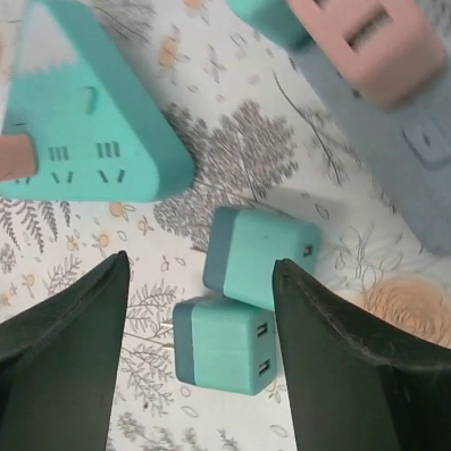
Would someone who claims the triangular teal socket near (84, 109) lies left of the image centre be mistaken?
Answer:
no
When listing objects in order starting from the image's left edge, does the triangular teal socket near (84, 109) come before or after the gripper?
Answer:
before
